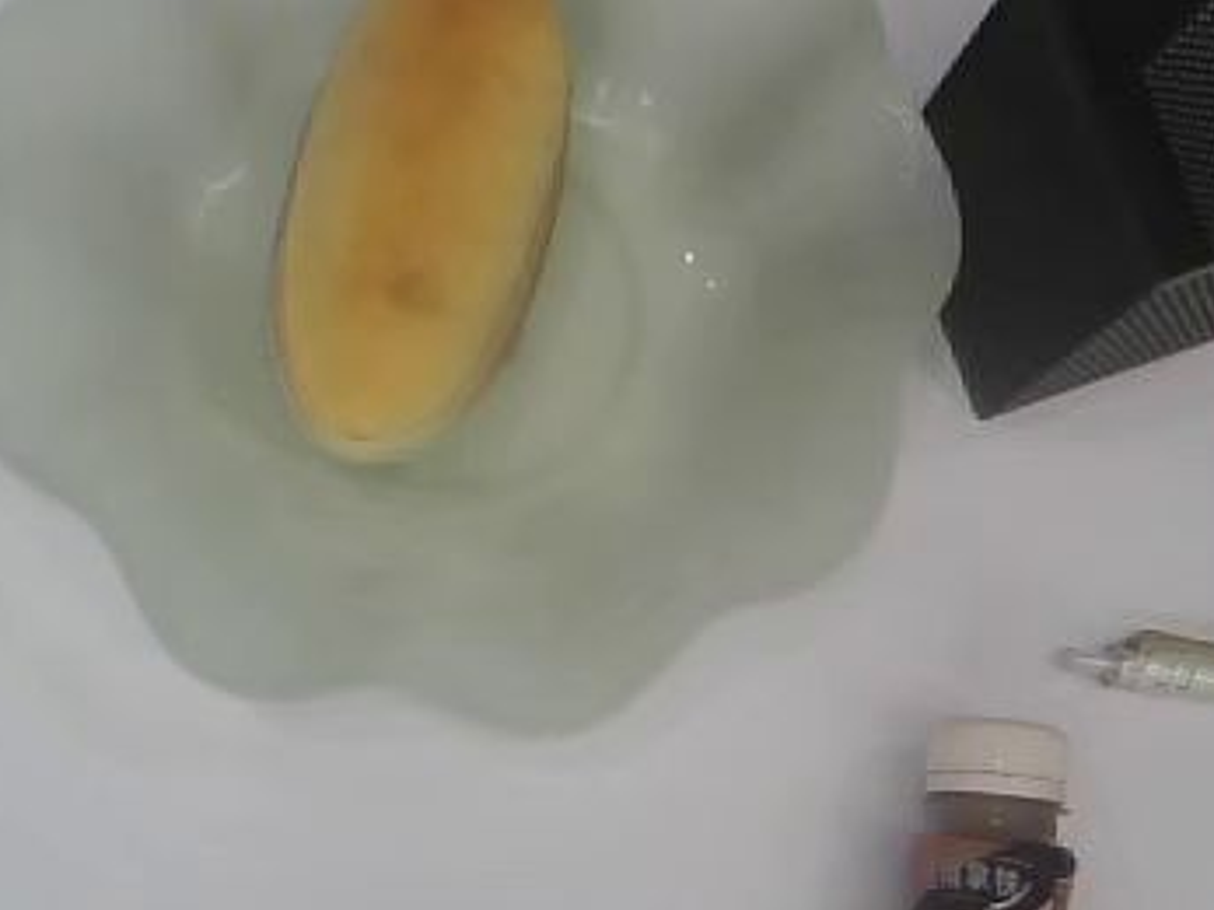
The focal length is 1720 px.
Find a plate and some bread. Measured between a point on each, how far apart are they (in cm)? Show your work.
Plate: at (120, 341), depth ≈ 39.6 cm
Bread: at (421, 190), depth ≈ 36.1 cm
Offset across the image ≈ 7.6 cm
Depth offset = 39.6 − 36.1 = 3.5 cm
Straight-line distance = √(offset across the image² + depth offset²) = √(7.6² + 3.5²) = 8.4 cm
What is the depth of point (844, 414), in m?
0.385
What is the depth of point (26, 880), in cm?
40.5
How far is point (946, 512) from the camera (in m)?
0.432
